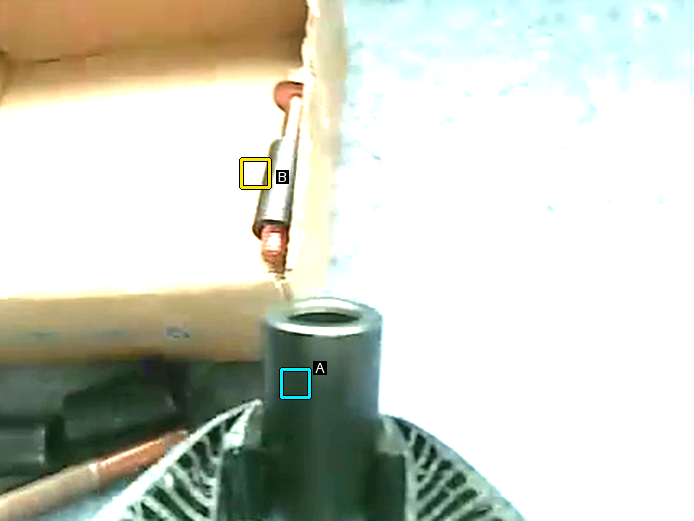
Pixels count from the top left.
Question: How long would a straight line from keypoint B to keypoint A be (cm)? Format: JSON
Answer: {"estimate_cm": 18.1}

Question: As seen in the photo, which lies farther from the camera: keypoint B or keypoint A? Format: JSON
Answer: {"estimate": "keypoint B"}

